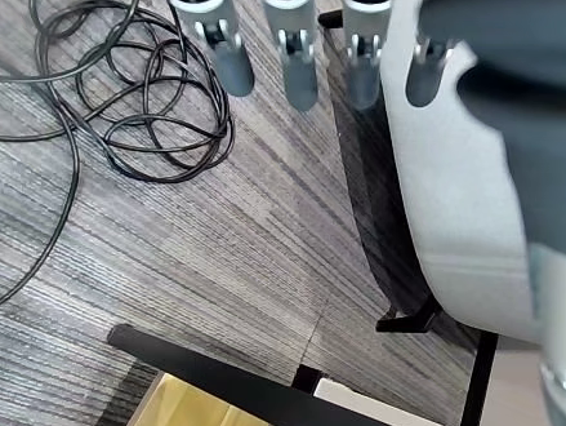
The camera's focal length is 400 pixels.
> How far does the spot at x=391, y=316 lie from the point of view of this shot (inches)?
32.8
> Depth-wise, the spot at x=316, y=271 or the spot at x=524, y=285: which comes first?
spot at x=524, y=285
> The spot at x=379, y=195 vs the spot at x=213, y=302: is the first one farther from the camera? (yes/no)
yes
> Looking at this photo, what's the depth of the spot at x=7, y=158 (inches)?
17.6
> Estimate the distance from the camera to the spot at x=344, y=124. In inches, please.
30.7
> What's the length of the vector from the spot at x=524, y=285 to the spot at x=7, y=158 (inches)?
25.4
